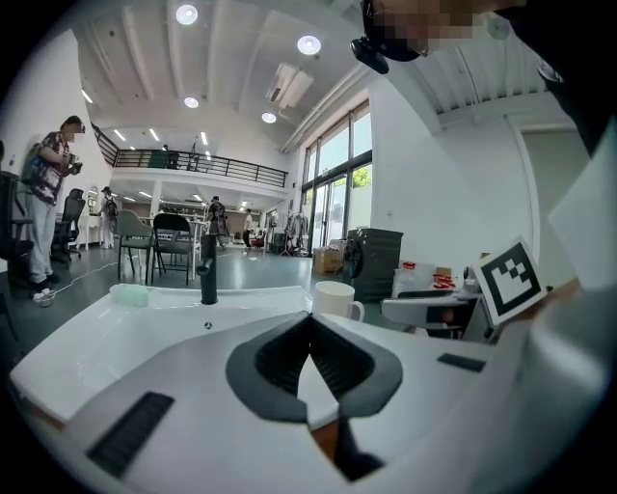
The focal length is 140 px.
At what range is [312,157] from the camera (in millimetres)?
4988

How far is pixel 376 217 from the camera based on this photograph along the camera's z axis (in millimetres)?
2310

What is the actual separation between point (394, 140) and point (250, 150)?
213.04 inches

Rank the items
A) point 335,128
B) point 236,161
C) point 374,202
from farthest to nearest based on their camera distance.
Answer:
point 236,161 > point 335,128 > point 374,202

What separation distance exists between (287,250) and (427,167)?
403.6 centimetres

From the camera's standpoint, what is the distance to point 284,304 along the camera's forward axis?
0.39 m

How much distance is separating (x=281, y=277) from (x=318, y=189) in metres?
3.34

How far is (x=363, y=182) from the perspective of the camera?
2.99 meters

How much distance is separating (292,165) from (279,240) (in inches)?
129.08

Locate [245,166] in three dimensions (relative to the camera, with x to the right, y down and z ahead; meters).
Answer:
(-2.489, -3.112, 5.140)

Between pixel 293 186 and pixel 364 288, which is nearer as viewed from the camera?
pixel 364 288

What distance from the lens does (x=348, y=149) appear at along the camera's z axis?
3269 millimetres

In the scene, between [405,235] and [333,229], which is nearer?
[405,235]

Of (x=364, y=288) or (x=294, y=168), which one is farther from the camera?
(x=294, y=168)

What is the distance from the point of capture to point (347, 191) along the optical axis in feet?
10.83

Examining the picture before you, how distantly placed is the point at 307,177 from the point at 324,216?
2.25 meters

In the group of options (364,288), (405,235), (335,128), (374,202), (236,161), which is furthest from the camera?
(236,161)

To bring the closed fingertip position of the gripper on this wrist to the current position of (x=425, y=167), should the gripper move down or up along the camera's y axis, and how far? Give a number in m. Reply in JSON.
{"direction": "up", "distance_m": 1.131}

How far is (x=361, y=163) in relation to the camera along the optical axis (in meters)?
2.97

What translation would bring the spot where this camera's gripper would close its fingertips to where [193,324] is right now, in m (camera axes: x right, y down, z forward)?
(-0.236, 0.106, 0.114)

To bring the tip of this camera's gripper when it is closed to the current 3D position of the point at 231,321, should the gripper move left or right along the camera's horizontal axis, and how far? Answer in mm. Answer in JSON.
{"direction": "left", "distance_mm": 172}

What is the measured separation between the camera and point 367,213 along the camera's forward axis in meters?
2.87

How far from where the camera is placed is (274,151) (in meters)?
5.72

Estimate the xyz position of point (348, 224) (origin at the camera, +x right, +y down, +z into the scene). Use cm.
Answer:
(94.8, -47.3, 331.9)

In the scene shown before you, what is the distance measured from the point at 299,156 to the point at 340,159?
7.790ft

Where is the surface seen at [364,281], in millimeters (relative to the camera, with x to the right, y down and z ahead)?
(607, 392, 1470)

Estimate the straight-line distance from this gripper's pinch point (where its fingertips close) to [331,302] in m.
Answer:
0.15
